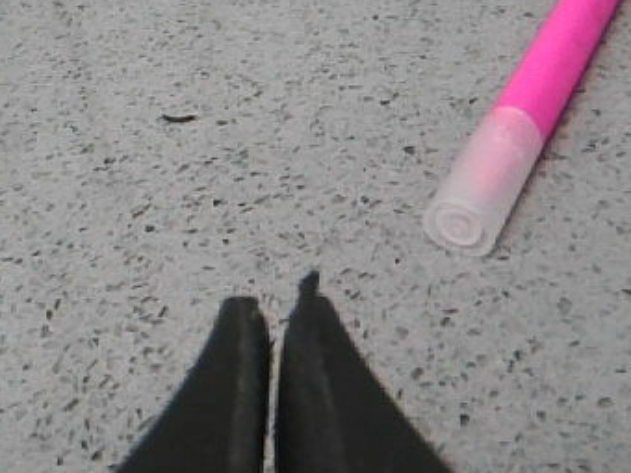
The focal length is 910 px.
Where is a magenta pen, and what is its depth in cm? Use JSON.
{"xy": [470, 208], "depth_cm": 20.3}
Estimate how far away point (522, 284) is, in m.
0.18
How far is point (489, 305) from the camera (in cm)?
18.2
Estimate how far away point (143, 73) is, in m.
0.28
